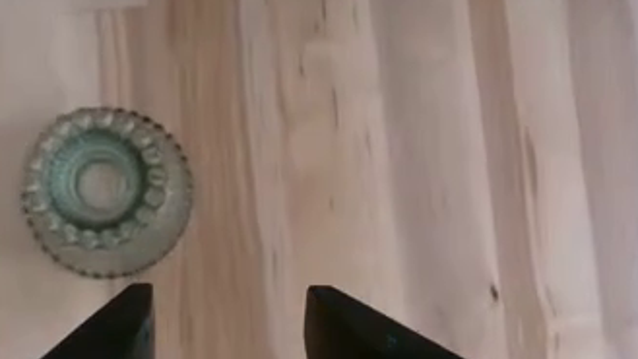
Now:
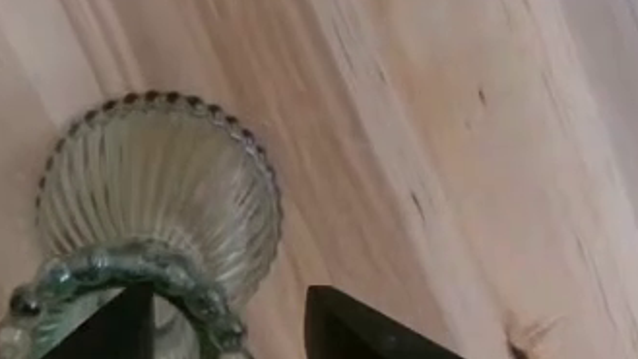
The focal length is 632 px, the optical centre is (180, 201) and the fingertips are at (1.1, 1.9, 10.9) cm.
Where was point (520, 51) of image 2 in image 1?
[361, 187]
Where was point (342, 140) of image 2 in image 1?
[240, 202]
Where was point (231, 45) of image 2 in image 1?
[192, 117]
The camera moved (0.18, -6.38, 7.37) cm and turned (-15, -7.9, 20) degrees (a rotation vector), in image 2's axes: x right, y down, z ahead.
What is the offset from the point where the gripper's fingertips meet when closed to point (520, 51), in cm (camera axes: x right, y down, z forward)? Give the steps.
In image 1: (361, 187)
Lens distortion: small
Without the rotation = (361, 187) rotated by (15, 7.9, -20) degrees = (423, -71)
Disparity in y = -71 - 51 = -122 px
Pixels from centre = -71 - 201 = -272 px
Depth = (focal length * move down - pixels from centre * move ahead) / disparity = (632 * (-6.38) - (-272) * 7.37) / (-122) = (-4032.16 - (-2004.64)) / (-122) = -2027.52 / (-122) = 16.6 cm
Right of the camera = (x - centre x) * depth / focal length = (520 - 180) * 16.6 / 632 = 8.9 cm
Down from the camera = (y - centre y) * depth / focal length = (51 - 201) * 16.6 / 632 = -3.9 cm
Offset = (right, down, depth) - fingertips = (8.9, -3.9, 16.6) - (1.1, 1.9, 10.9) = (7.8, -5.8, 5.7) cm
Would closing now pinch that exact spot? no
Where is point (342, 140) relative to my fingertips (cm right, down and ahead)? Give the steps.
In image 1: (240, 202)
Lens distortion: small
Without the rotation = (240, 202) rotated by (15, 7.9, -20) degrees = (299, -4)
Disparity in y = -4 - 140 = -144 px
Pixels from centre = -4 - 201 = -205 px
Depth = (focal length * move down - pixels from centre * move ahead) / disparity = (632 * (-6.38) - (-205) * 7.37) / (-144) = (-4032.16 - (-1510.85)) / (-144) = -2521.31 / (-144) = 17.5 cm
Right of the camera = (x - centre x) * depth / focal length = (342 - 180) * 17.5 / 632 = 4.5 cm
Down from the camera = (y - centre y) * depth / focal length = (140 - 201) * 17.5 / 632 = -1.7 cm
Offset = (right, down, depth) - fingertips = (4.5, -1.7, 17.5) - (1.1, 1.9, 10.9) = (3.4, -3.6, 6.6) cm
Would closing now pinch that exact spot? no
